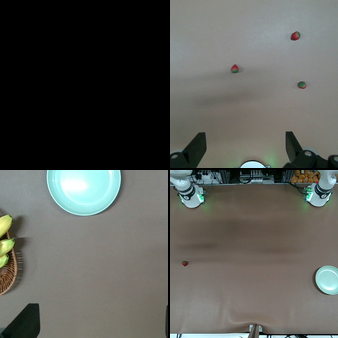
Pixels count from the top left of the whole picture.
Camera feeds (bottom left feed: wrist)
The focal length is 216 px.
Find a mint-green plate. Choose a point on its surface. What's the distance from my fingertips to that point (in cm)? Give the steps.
Where the fingertips would meet: pixel (102, 317), depth ≈ 16.4 cm
Mint-green plate: pixel (84, 176), depth ≈ 59.2 cm
Forward = object depth - fingertip depth = 59.2 - 16.4 = 42.8 cm
Right of the fingertips ≈ -7.8 cm
Down from the fingertips ≈ -22.7 cm
Total distance = √(forward² + right² + down²) = √(42.8² + (-7.8)² + (-22.7)²) = 49.1 cm
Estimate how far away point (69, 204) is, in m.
0.597
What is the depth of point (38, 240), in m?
0.629
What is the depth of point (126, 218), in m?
0.618
